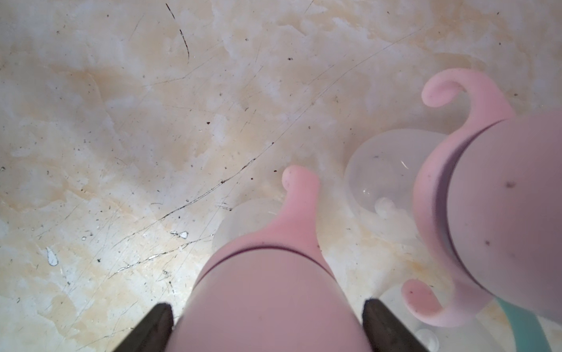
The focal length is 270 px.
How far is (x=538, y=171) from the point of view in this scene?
0.078m

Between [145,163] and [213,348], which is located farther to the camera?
[145,163]

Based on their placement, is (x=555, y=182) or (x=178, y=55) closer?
(x=555, y=182)

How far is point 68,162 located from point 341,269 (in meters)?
0.261

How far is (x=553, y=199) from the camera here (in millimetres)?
75

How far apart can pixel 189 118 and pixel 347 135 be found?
0.466 ft

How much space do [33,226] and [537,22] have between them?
1.590 feet

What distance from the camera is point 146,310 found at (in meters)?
0.234

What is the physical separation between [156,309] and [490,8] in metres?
0.335

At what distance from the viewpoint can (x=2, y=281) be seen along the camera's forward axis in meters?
0.224

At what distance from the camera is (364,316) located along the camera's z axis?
0.100 metres

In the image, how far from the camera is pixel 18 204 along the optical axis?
223 mm

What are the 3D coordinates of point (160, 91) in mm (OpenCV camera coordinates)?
(-107, -70, 229)

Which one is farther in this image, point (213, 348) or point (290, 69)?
point (290, 69)

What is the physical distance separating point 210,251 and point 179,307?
5.5cm

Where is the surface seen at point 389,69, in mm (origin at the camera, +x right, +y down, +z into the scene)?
(97, -89, 245)

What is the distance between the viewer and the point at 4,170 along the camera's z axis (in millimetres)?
222

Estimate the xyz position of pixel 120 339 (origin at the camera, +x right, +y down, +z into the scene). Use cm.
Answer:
(-14.6, 13.8, 23.3)

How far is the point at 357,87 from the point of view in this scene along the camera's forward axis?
0.243 metres

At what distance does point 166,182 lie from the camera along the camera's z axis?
232 mm

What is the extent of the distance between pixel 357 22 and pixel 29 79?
0.295 m
